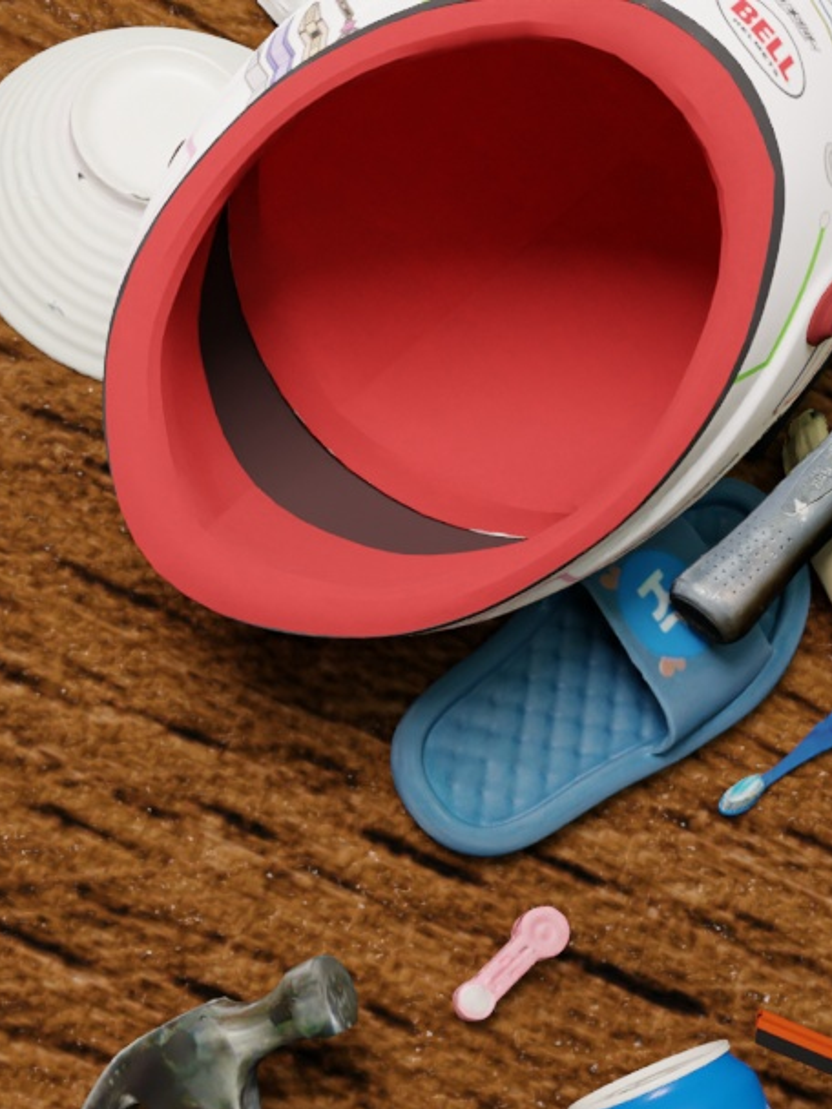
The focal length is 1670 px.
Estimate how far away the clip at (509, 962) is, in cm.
67.7
